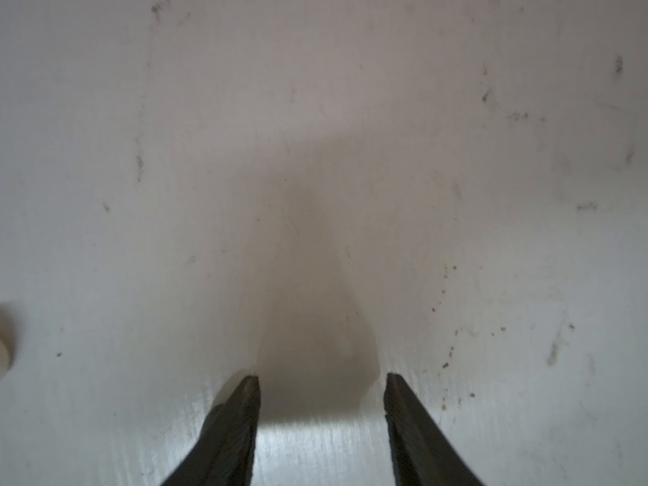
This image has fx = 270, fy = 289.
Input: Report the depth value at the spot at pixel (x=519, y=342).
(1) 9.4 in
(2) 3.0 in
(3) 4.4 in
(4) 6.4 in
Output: 3
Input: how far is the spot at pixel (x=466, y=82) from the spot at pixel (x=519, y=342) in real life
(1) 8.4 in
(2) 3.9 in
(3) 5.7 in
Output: 2
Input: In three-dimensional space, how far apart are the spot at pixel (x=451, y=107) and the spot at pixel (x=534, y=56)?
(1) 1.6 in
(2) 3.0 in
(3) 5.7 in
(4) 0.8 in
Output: 1
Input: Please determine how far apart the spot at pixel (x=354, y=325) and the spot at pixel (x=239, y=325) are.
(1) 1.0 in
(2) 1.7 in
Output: 2
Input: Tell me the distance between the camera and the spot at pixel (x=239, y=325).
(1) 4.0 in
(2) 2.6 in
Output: 1
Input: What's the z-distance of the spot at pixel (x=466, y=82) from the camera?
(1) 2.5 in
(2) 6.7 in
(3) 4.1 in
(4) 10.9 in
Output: 3
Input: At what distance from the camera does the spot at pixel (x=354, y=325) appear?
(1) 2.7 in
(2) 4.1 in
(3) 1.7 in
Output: 2
